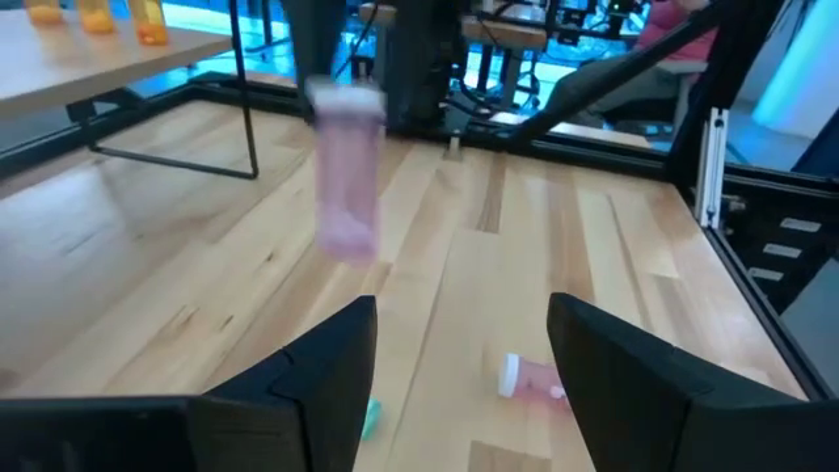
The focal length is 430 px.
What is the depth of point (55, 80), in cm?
24.6
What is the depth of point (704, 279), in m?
0.404
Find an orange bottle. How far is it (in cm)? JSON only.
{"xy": [144, 21], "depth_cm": 32.5}
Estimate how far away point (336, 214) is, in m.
0.157
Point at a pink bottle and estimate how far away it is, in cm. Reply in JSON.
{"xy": [528, 379], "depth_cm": 28.2}
